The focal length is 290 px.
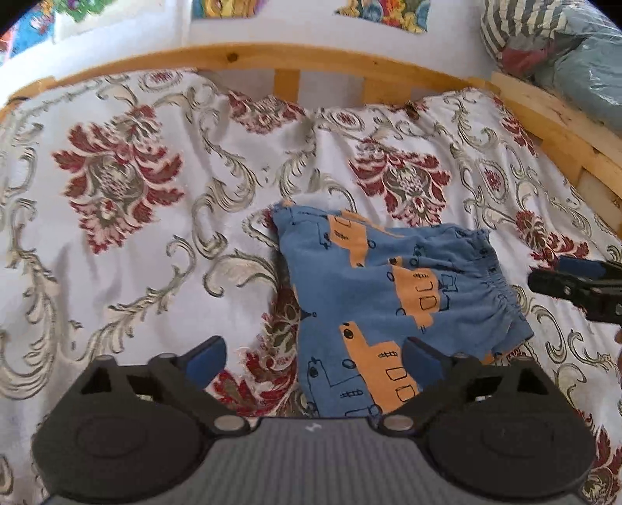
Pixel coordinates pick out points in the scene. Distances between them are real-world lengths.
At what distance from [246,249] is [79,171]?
0.664 feet

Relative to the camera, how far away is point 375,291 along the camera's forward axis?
0.23 m

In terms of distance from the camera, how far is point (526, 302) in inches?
10.57

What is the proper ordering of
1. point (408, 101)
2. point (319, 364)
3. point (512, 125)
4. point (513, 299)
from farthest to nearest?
point (408, 101), point (512, 125), point (513, 299), point (319, 364)

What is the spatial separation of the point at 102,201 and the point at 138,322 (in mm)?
131

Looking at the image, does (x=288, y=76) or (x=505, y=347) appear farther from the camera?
(x=288, y=76)

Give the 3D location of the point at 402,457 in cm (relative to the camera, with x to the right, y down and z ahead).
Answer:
(1.8, 3.7, 4.6)

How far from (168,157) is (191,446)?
317 mm

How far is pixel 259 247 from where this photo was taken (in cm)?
25.9

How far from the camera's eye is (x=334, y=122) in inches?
17.90

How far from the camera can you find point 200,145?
32.6cm

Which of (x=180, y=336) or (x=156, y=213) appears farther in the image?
(x=156, y=213)

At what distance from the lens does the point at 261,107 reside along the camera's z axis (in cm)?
41.0

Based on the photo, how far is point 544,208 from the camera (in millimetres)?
355

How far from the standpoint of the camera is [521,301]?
26.8 cm

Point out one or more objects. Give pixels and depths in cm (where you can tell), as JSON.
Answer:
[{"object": "pale wooden bed rail", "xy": [271, 58], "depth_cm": 42.9}, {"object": "white bedcover", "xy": [128, 248], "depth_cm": 23.4}, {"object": "striped cushion", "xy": [512, 27]}]

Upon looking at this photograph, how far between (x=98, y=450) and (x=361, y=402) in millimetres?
160

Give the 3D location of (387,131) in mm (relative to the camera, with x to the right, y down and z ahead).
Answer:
(131, -247, 461)
